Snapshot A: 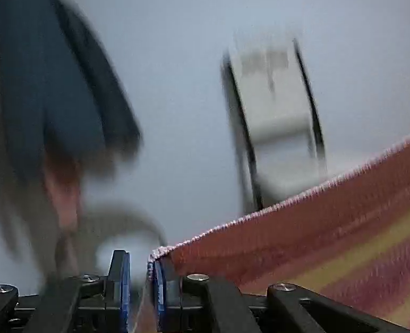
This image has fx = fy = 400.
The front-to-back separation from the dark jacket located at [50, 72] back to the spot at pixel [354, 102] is 0.70m.
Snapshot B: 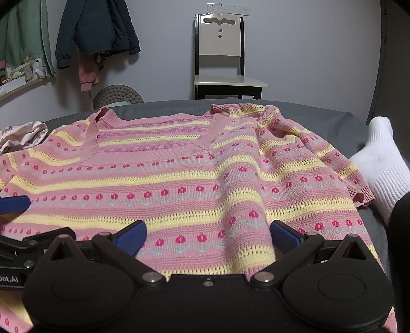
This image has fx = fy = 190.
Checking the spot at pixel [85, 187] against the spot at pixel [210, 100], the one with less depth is the spot at pixel [85, 187].
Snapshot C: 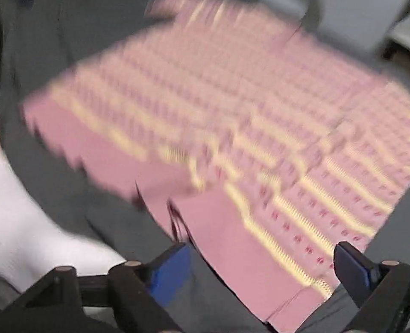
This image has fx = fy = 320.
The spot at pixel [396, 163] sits 0.40m from the camera.
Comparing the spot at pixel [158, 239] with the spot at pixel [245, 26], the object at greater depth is the spot at pixel [245, 26].
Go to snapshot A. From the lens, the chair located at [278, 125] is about 1.82m away.
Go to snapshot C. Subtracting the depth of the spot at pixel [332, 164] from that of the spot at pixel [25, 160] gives -0.05m.
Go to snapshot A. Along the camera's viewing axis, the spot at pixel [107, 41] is 1.68m out.
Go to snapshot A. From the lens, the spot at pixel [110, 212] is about 1.82m away.
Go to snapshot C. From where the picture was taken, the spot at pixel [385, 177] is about 0.39m away.
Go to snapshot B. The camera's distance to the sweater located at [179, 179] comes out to 0.18m.
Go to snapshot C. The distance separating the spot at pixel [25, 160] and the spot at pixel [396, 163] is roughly 0.50m.
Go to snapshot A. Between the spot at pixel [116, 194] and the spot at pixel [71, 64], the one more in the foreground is the spot at pixel [71, 64].
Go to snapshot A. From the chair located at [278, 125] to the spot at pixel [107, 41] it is 0.86m.
